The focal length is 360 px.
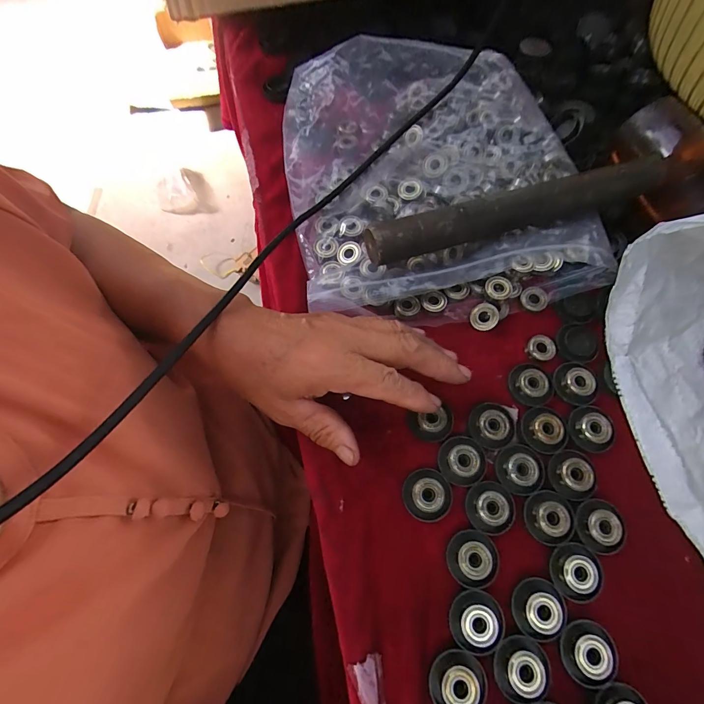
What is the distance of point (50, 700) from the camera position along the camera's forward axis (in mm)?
140

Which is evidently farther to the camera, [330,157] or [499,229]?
[330,157]

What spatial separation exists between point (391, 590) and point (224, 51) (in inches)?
21.01

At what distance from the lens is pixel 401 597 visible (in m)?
0.225

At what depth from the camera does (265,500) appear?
0.310 meters

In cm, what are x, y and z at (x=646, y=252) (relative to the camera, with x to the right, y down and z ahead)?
(20.3, -6.9, 24.7)

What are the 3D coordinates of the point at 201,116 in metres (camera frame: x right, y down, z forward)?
(-0.570, -0.890, 1.353)

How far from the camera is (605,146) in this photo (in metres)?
0.358

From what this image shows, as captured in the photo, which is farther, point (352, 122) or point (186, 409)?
point (352, 122)

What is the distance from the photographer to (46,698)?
0.453 feet

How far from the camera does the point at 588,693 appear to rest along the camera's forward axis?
0.209 metres

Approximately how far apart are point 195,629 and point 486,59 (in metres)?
0.547

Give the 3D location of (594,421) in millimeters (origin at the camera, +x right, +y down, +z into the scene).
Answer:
(174, 49, 256)

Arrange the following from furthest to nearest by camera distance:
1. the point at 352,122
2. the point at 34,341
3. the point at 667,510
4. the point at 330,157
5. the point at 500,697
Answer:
the point at 352,122
the point at 330,157
the point at 667,510
the point at 500,697
the point at 34,341

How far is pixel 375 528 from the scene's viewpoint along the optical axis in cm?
23.9

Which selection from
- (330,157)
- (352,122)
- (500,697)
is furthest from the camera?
(352,122)

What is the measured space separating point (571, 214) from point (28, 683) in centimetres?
40.5

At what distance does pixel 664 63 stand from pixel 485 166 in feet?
0.634

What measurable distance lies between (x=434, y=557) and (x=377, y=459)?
0.234 feet

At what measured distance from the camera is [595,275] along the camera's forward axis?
293 mm

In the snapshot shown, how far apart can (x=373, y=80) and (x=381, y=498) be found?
1.169ft

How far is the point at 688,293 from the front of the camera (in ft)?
0.897
